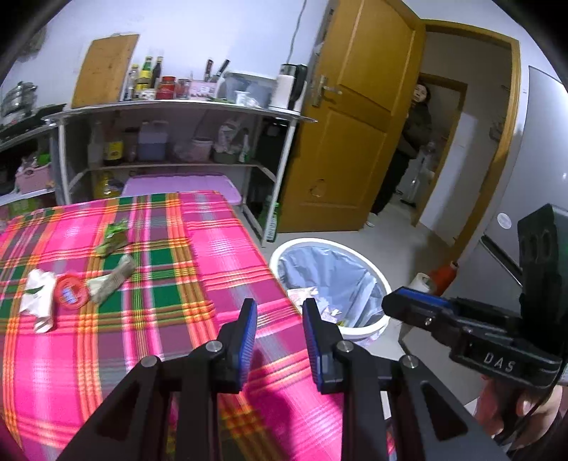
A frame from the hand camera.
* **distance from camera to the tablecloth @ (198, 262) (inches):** 11.5
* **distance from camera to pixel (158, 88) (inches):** 29.2
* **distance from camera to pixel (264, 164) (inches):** 46.6
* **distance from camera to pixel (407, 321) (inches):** 5.0
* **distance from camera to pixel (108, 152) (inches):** 29.6
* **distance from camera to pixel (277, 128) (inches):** 46.7
